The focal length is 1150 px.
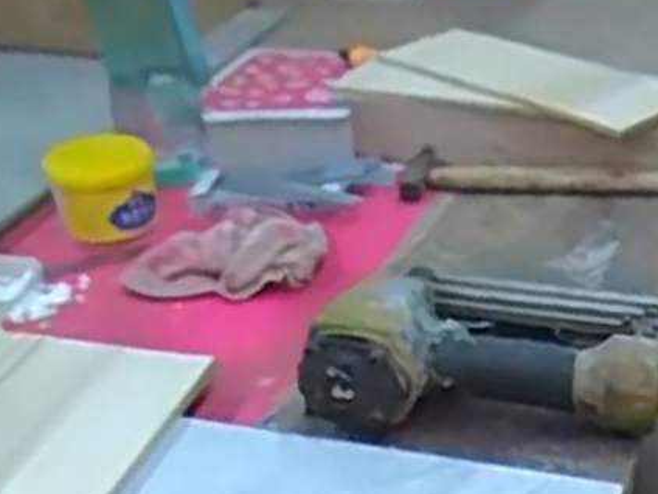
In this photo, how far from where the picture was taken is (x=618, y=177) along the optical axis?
2.894 ft

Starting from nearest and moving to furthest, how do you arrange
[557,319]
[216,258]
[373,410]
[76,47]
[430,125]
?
[373,410] < [557,319] < [216,258] < [430,125] < [76,47]

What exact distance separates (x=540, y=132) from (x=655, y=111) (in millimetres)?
90

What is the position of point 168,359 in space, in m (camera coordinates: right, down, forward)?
(-0.095, 0.067, 0.687)

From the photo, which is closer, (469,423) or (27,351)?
(469,423)

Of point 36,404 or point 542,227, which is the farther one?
point 542,227

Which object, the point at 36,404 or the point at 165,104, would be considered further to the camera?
the point at 165,104

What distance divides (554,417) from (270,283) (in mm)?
255

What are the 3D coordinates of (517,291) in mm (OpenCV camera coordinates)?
(119, 28, 720)

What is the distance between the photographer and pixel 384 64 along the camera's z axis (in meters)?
1.01

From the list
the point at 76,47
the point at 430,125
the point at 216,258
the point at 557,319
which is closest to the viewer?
the point at 557,319

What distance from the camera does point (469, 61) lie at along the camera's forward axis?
0.97m

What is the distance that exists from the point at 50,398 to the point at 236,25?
29.69 inches

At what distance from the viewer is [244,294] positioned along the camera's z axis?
0.80 metres

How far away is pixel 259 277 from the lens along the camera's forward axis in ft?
2.63

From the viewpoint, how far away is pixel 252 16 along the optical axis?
136.6 cm

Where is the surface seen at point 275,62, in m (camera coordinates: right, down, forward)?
(-0.055, -0.193, 1.230)

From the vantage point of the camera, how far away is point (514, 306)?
70.3 cm

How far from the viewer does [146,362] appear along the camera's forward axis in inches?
27.11

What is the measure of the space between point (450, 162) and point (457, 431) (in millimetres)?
365

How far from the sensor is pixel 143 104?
3.241 ft

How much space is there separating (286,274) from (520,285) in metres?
0.17

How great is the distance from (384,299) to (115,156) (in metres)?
0.33
